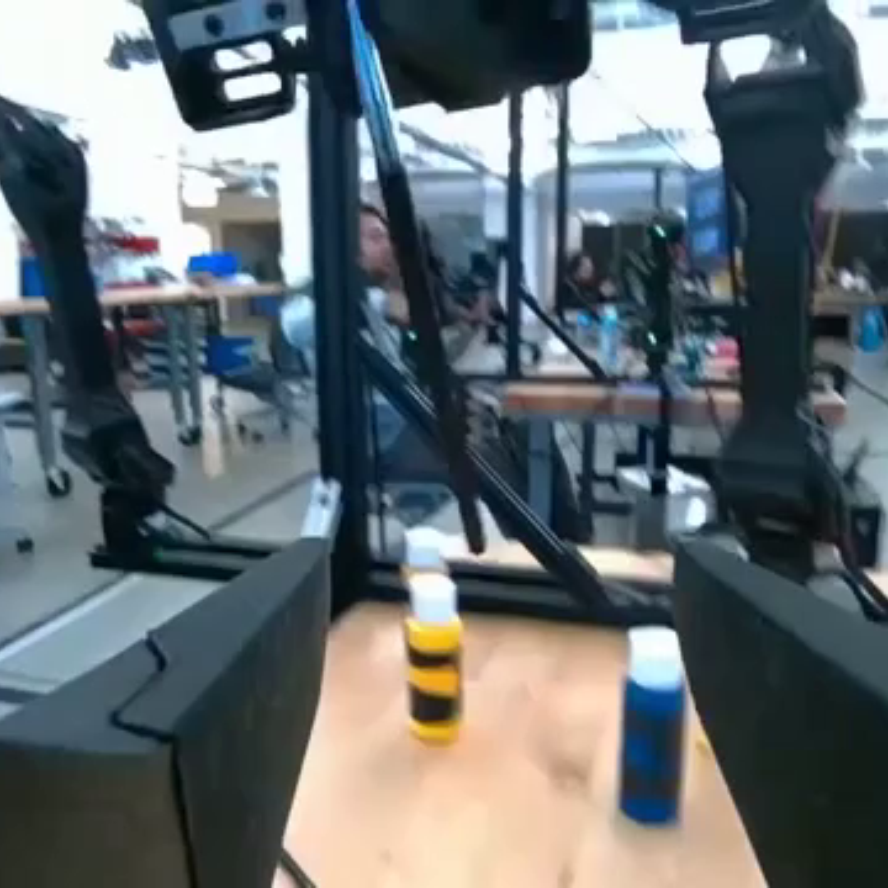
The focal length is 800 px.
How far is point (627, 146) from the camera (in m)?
4.134
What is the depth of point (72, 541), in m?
3.398
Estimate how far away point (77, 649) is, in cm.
244.1
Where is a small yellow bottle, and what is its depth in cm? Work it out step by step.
Position in the image: (435, 615)
Edges: (434, 575), (434, 743)
Size in the image = 743 - 575 = 168 px
True size ≈ 10.5 cm
Distance = focal length · true size / size in the image = 800 · 10.5 / 168 = 50.0 cm
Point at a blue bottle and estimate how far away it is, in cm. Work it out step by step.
Position in the image: (654, 669)
Edges: (648, 822), (659, 627)
Size in the image = √((659 - 648)² + (822 - 627)²) = 195 px
True size ≈ 10.3 cm
Distance = focal length · true size / size in the image = 800 · 10.3 / 195 = 42.3 cm
